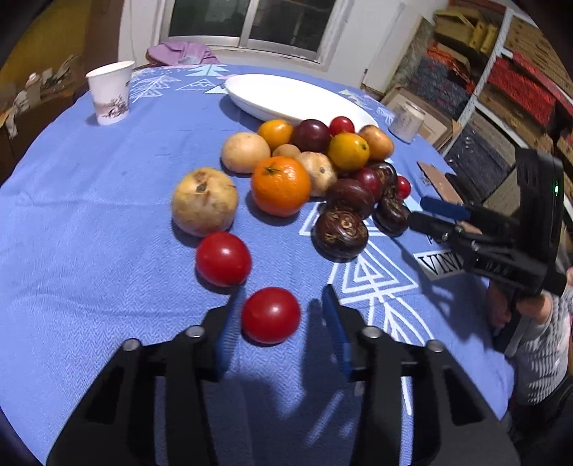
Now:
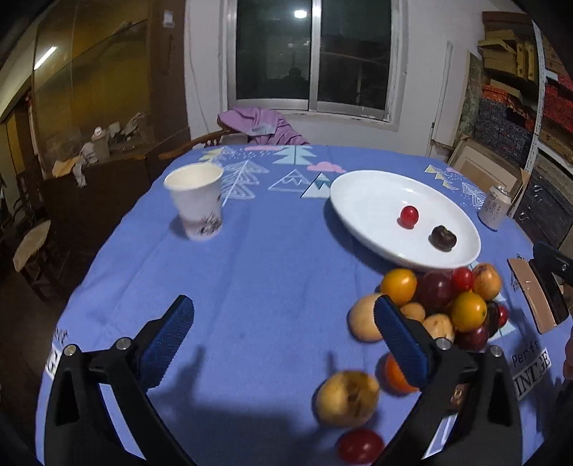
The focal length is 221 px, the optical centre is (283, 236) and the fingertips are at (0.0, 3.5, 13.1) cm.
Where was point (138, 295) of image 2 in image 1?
[48, 167]
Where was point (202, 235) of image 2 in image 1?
[109, 117]
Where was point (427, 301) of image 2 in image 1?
[302, 143]
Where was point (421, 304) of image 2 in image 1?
[296, 146]
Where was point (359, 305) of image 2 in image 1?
[228, 138]
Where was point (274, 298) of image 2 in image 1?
[158, 147]
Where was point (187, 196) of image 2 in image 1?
[100, 81]
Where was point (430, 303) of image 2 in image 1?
[306, 144]
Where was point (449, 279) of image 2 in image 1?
[327, 126]
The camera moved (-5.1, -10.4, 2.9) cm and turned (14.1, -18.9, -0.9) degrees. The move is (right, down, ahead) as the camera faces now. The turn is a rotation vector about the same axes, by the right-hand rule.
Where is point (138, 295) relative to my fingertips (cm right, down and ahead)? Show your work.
In image 1: (48, 167)
Lens distortion: too large to triangulate
Estimated depth ≈ 19.5 cm
Right of the camera ≈ -15.7 cm
Down from the camera ≈ 6.4 cm
From the fingertips = (right, down, depth) − fingertips = (-15.7, 6.4, 19.5) − (0.0, 3.5, 13.1) = (-15.7, 2.9, 6.4) cm
Would closing now pinch that exact spot? no
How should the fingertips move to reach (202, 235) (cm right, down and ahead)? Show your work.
In image 1: (109, 117)
Lens distortion: too large to triangulate
Estimated depth ≈ 27.0 cm
Right of the camera ≈ -10.4 cm
Down from the camera ≈ -0.1 cm
From the fingertips = (right, down, depth) − fingertips = (-10.4, -0.1, 27.0) − (0.0, 3.5, 13.1) = (-10.4, -3.6, 13.9) cm
Would closing now pinch that exact spot? no
